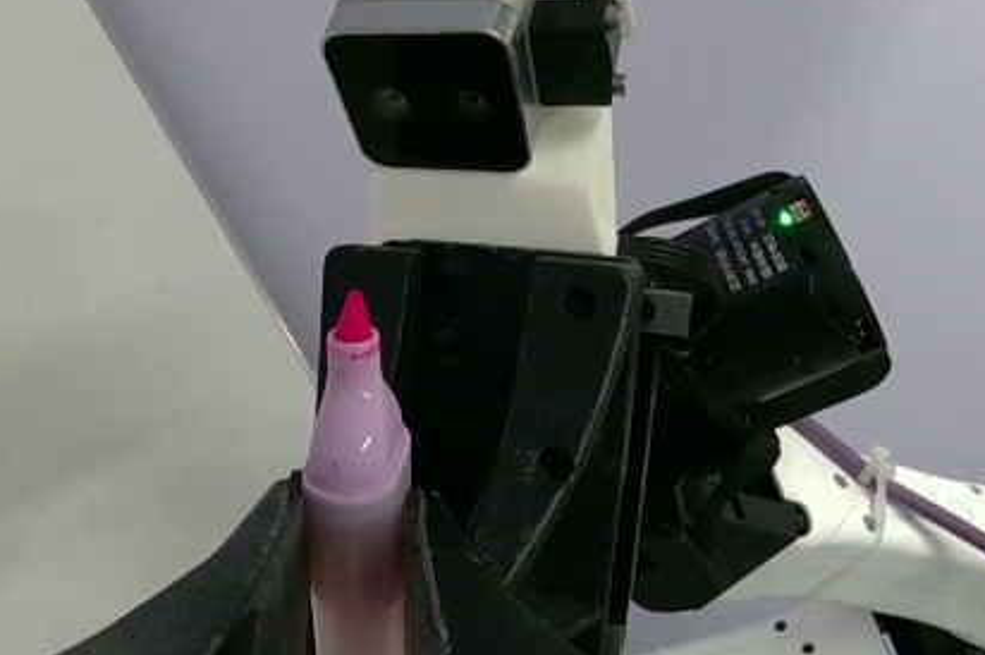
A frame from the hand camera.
> What is the fingertip distance to the pink pen @ x=357, y=474? (in mm)
17 millimetres.
